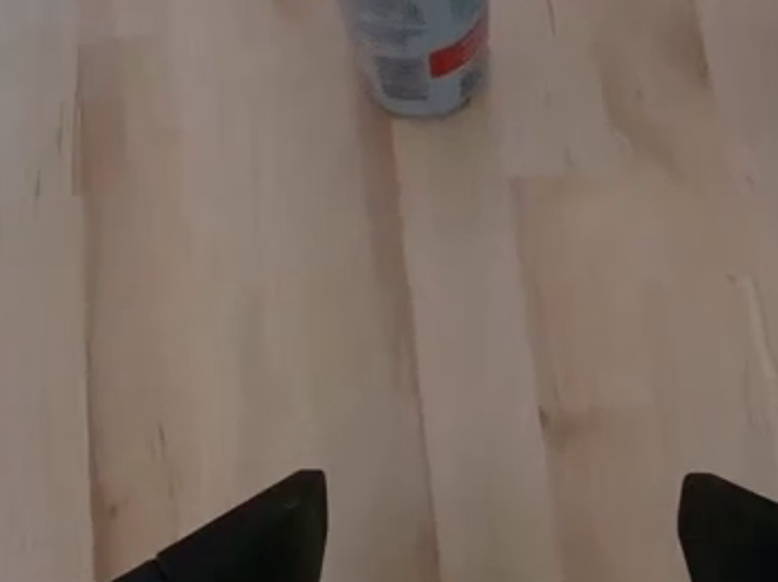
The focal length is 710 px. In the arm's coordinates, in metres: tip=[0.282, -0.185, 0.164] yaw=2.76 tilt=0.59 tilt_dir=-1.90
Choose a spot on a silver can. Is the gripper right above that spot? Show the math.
Silver can: pixel (419, 27)
Where the gripper would land: (487, 540)
Error right in the image ≈ -0.023 m
Error up in the image ≈ 0.173 m
Image right, in the arm's axes = (cos(yaw), sin(yaw)) = (cos(2.76), sin(2.76)) = (-0.928, 0.372)
Image up, in the arm's axes = (-sin(yaw), cos(yaw)) = (-0.372, -0.928)
Move = error right * image right + error up * image up = -0.023 * (-0.928, 0.372) + 0.173 * (-0.372, -0.928) = (-0.043, -0.169) m
New position = tip + move = (0.282, -0.185) + (-0.043, -0.169) = (0.239, -0.354) m
Distance to move = sqrt((-0.043)^2 + (-0.169)^2) = 0.174 m
Lined up (within 0.02 m)? 0.174 >= 0.02, so no
